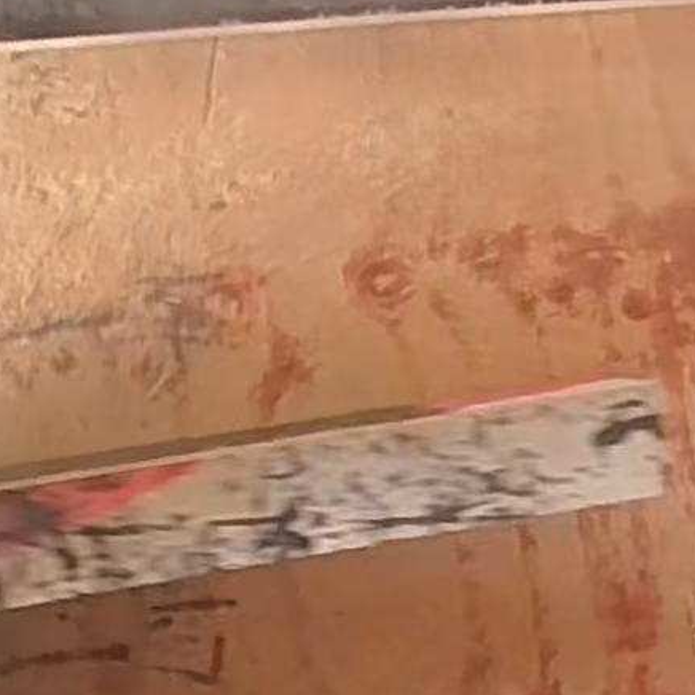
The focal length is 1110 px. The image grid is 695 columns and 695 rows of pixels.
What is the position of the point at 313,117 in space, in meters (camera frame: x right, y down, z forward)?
(-0.016, -0.108, 0.518)

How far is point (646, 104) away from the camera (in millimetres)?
527

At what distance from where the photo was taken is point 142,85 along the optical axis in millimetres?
515

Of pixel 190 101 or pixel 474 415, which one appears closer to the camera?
pixel 474 415

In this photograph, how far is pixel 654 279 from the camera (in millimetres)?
525

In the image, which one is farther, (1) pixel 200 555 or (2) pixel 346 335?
(2) pixel 346 335

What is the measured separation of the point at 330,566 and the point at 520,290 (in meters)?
0.155

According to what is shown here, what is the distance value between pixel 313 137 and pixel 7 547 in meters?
0.225

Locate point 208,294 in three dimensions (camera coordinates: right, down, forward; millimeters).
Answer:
(-63, -25, 509)

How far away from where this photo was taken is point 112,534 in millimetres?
437

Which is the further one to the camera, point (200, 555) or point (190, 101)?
point (190, 101)

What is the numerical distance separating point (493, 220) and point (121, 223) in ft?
0.564

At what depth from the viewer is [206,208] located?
1.677ft

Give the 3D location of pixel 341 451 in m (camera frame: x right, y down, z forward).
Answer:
(-0.002, 0.042, 0.445)

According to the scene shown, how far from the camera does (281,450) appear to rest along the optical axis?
17.47 inches

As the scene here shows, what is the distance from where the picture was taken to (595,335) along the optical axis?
52.1 centimetres

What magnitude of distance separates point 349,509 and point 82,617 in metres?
0.140

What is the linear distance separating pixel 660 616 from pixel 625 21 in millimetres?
284

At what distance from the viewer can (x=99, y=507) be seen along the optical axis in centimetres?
43.4

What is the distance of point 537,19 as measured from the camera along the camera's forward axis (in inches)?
20.80

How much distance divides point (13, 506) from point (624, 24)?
0.353 m
